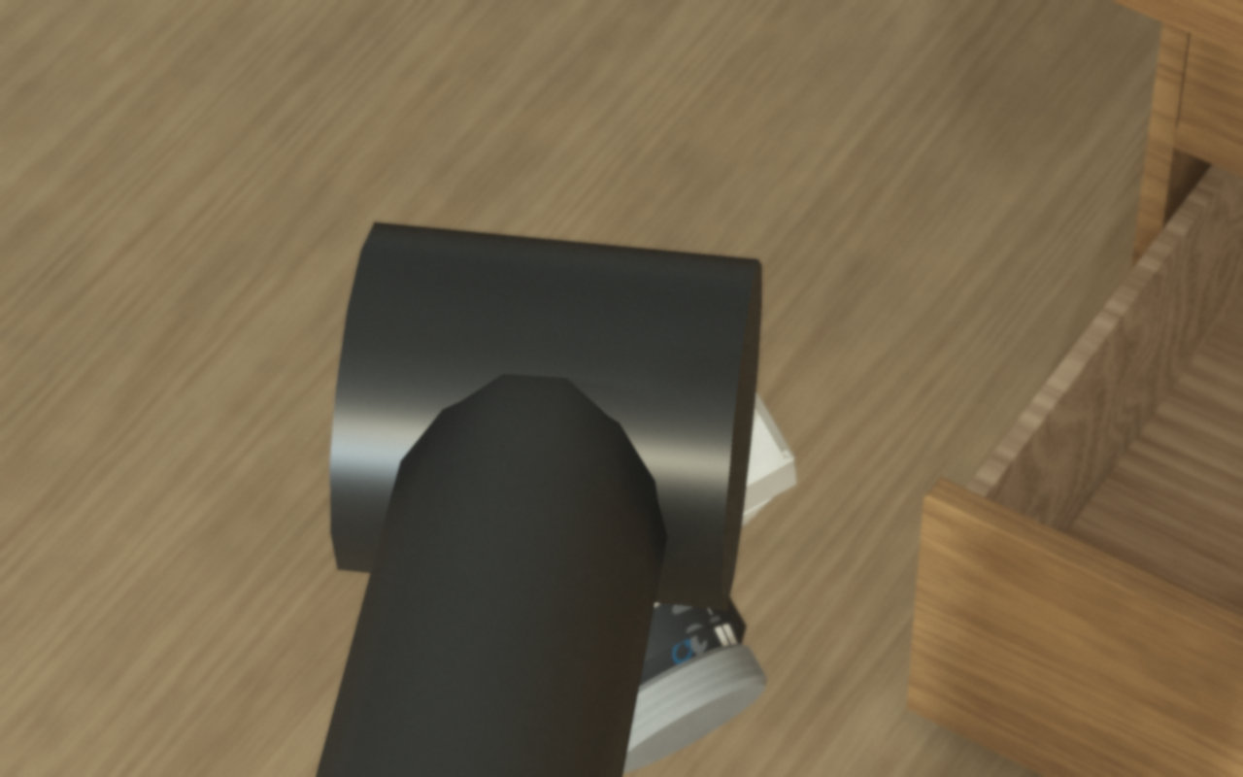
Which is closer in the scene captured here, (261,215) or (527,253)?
(527,253)

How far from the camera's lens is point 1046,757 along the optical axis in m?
1.64

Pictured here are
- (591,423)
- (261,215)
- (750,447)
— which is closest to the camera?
(591,423)

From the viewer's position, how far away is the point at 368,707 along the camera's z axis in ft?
3.39

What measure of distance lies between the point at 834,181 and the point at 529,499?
806mm

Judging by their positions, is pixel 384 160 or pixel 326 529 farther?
pixel 384 160

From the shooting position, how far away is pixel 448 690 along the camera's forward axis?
102.7 centimetres

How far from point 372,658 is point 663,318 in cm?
13.4

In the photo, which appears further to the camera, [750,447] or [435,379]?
[750,447]

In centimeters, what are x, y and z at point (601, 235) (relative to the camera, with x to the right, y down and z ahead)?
(-0.8, -6.4, 185.2)

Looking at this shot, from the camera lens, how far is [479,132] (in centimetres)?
189.2

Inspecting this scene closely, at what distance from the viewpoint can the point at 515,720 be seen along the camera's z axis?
1.02 meters

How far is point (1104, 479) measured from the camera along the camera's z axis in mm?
1743

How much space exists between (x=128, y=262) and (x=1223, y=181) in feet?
1.49

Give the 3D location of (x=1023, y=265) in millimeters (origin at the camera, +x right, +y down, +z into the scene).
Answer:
(167, -51, 1841)

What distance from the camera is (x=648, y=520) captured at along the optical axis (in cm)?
111.0

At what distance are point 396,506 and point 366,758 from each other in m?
0.11

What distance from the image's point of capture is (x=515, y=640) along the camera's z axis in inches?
41.06

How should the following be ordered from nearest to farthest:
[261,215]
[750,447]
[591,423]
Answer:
[591,423], [750,447], [261,215]

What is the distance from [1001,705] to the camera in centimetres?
163.5

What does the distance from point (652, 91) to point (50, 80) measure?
0.26m

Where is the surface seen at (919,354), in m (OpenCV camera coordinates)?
(0.121, -0.014, 1.808)

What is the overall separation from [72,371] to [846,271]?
321 mm
